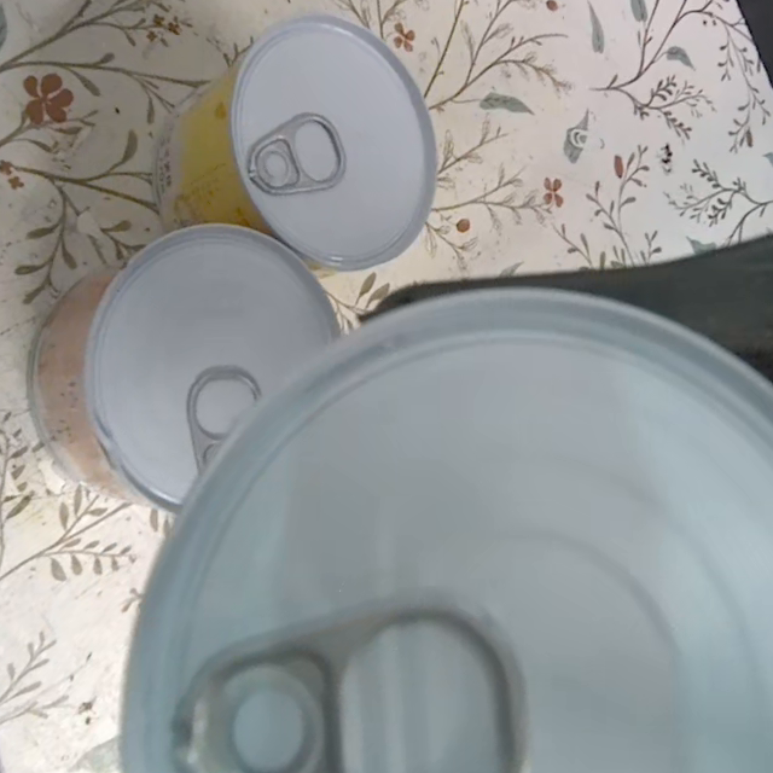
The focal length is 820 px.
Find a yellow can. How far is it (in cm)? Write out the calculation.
Location: (296, 150)
Opposite edges: (277, 237), (338, 19)
Span in the image = √((338 − 277)² + (237 − 19)²) = 226 px
Physical span ≈ 6.9 cm
Distance = focal length × physical span ÷ span in the image = 820 × 6.9 ÷ 226 = 25.0 cm
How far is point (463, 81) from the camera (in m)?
0.368
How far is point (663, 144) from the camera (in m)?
0.454
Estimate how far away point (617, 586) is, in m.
0.077
